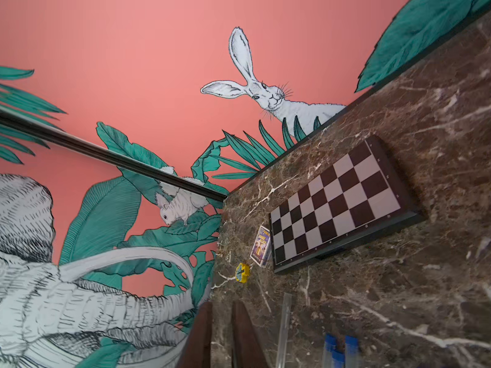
The gripper's remaining advance to be level with the chessboard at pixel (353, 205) is 0.226 metres.
Aligning the TCP with the chessboard requires a shift to the right.
